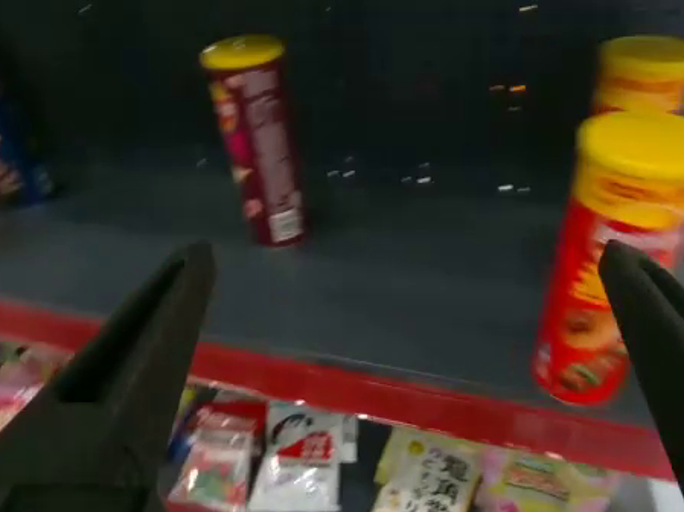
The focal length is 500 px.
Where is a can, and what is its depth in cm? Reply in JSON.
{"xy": [646, 151], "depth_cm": 25.1}
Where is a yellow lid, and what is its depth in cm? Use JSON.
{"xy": [239, 52], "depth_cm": 43.3}
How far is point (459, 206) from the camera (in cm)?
60.1
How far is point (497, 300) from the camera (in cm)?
47.3
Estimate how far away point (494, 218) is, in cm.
57.7
